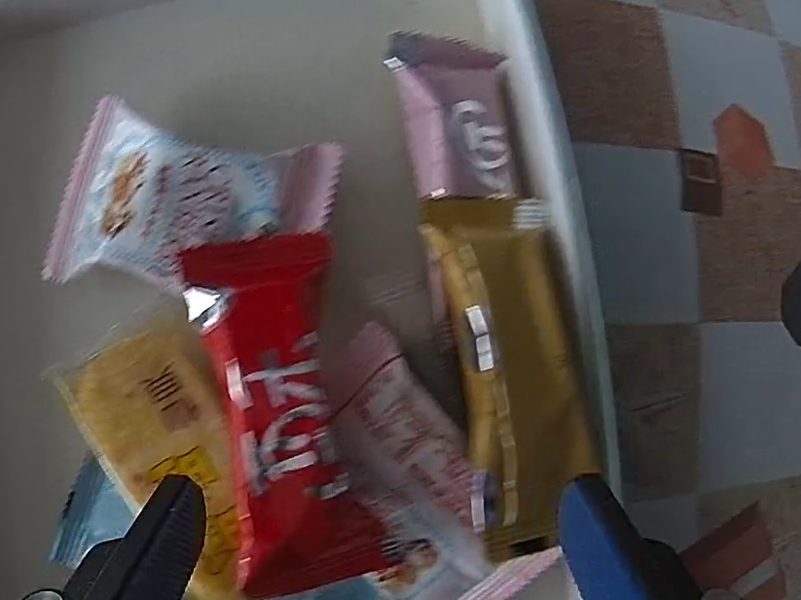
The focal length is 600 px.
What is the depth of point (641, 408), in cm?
18.9
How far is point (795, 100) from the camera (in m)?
0.202
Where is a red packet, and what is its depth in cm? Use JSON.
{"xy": [306, 533], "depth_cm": 13.2}
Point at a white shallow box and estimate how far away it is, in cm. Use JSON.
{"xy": [246, 32], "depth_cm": 18.1}
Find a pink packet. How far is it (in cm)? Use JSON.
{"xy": [149, 194], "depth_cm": 15.2}
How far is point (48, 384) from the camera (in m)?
0.168
